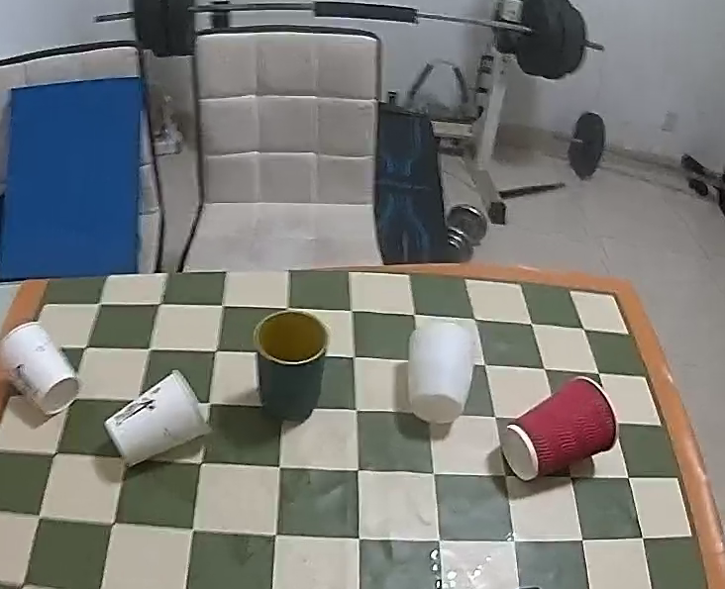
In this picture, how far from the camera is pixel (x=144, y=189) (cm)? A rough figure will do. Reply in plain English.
Roughly 133 cm.

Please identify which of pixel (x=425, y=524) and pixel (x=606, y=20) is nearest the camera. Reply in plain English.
Pixel (x=425, y=524) is in front.

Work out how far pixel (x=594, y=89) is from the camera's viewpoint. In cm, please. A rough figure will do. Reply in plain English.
I'd estimate 258 cm.

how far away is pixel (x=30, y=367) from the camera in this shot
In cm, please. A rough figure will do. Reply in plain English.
The camera is 59 cm from pixel (x=30, y=367).

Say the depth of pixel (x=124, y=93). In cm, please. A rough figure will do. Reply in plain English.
118 cm or so.

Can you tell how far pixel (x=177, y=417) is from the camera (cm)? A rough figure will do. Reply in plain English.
Roughly 57 cm.

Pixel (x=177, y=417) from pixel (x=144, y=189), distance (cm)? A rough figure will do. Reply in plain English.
The distance is about 90 cm.

